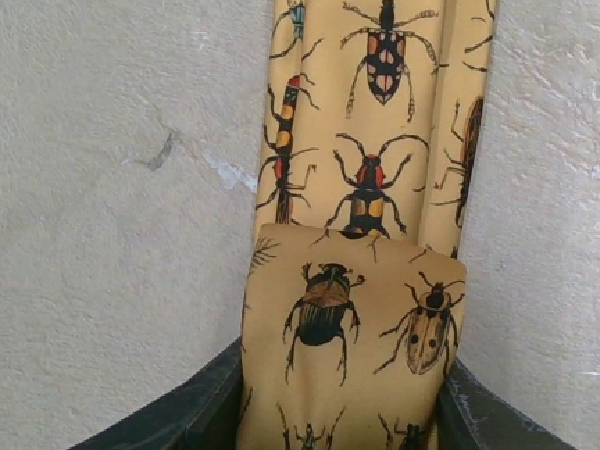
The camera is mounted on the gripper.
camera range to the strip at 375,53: 0.155 metres
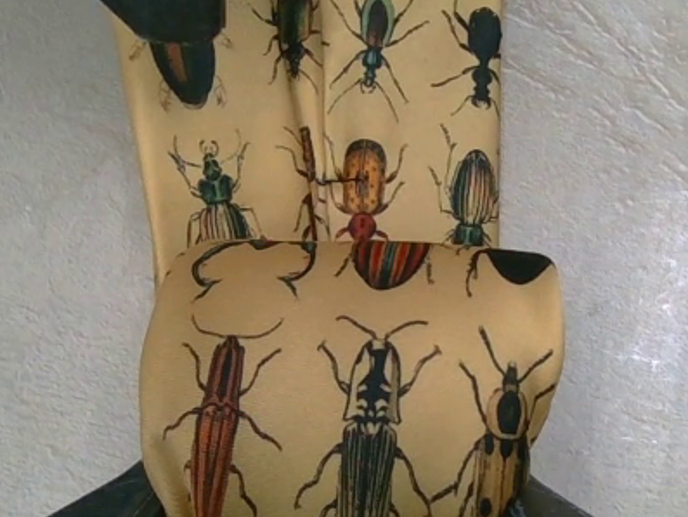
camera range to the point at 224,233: 0.152 metres
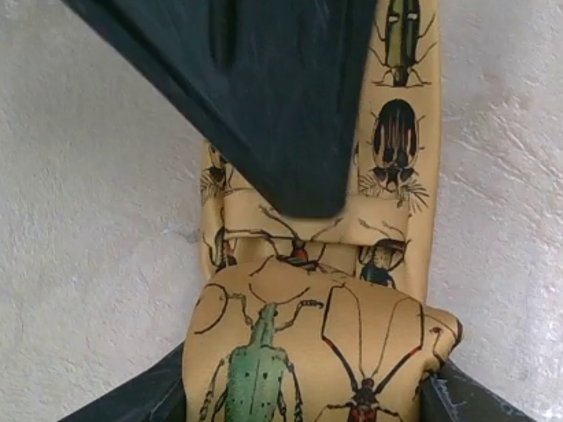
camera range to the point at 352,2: 0.096 metres
